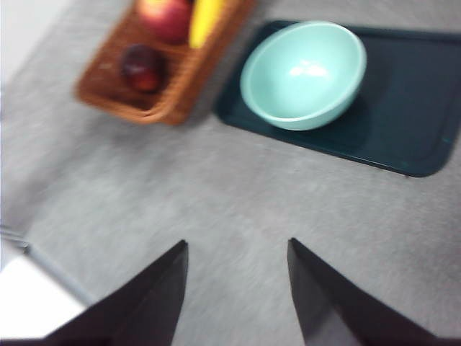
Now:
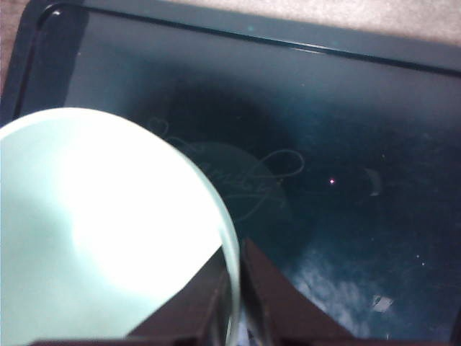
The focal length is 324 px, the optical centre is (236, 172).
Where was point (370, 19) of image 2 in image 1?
[409, 26]
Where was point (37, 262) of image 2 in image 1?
[261, 97]
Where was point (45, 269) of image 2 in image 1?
[263, 101]
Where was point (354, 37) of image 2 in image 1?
[402, 30]
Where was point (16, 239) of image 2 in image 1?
[257, 85]
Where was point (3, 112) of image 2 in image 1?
[237, 64]
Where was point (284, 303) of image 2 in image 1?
on the gripper
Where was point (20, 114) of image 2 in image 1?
[245, 65]
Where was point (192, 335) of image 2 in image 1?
on the gripper
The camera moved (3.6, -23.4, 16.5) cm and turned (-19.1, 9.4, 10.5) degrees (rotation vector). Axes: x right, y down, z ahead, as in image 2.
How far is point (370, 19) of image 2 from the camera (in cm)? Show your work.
Match in image 1: (409, 26)
Lens distortion: small
Without the rotation = (409, 26) rotated by (19.1, -9.4, -10.5) degrees = (335, -148)
Shift in y = -148 - 19 = -167 px
Pixels from centre = -148 - 172 = -320 px
Depth = (focal length · move down - pixels from centre · move ahead) / shift = (324 · (-23.4) - (-320) · 16.5) / (-167) = (-7581.6 - (-5280)) / (-167) = -2301.6 / (-167) = 13.8 cm
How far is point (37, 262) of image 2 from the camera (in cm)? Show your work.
Match in image 1: (261, 97)
Lens distortion: small
Without the rotation = (261, 97) rotated by (19.1, -9.4, -10.5) degrees = (180, -31)
Shift in y = -31 - 262 = -293 px
Pixels from centre = -31 - 172 = -203 px
Depth = (focal length · move down - pixels from centre · move ahead) / shift = (324 · (-23.4) - (-203) · 16.5) / (-293) = (-7581.6 - (-3349.5)) / (-293) = -4232.1 / (-293) = 14.4 cm
